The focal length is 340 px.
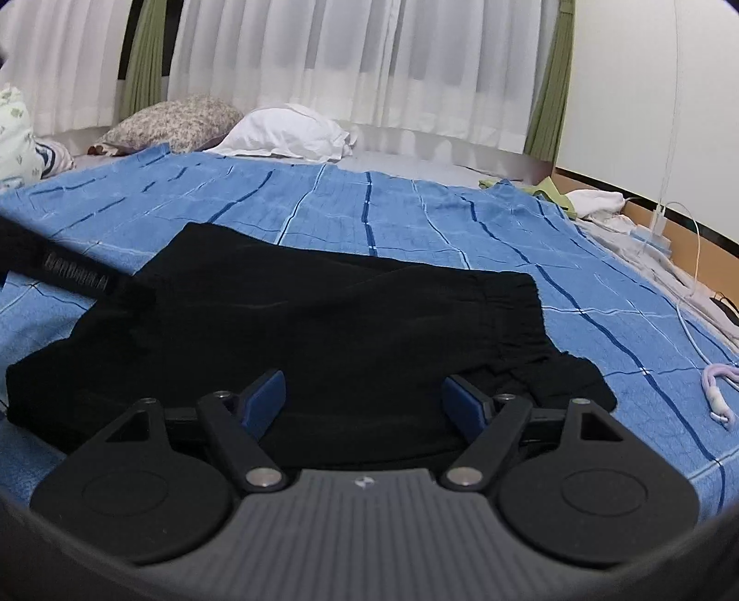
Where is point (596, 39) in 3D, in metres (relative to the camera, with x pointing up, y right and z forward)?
(1.136, 1.034, 0.970)

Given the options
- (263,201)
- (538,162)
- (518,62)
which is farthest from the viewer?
(538,162)

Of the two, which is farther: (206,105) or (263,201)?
(206,105)

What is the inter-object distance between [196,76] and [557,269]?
1.977m

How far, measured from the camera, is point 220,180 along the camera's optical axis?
604mm

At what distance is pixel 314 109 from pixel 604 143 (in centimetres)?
137.3

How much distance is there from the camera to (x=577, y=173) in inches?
50.20

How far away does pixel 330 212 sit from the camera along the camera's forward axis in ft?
1.631

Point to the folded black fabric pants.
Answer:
(300, 333)

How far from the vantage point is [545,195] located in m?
0.827

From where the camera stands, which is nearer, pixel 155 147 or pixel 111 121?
pixel 155 147

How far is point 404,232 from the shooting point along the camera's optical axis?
1.513ft

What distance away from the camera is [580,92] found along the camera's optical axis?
46.35 inches

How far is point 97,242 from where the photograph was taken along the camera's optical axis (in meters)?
0.302

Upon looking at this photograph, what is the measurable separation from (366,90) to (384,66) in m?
0.160

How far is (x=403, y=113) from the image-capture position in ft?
5.207

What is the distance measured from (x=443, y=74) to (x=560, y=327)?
166.4 cm

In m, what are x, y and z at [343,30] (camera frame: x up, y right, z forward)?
(1.308, -0.120, 1.372)
